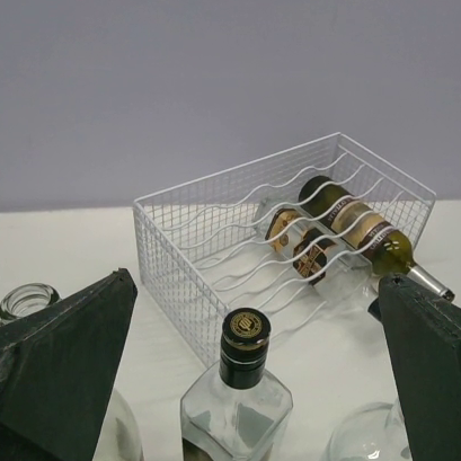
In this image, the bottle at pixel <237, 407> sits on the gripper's left.
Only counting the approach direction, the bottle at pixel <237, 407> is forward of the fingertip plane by 13 millimetres.
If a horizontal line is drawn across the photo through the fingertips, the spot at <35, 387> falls below it.
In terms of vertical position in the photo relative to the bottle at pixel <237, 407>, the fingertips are further up.
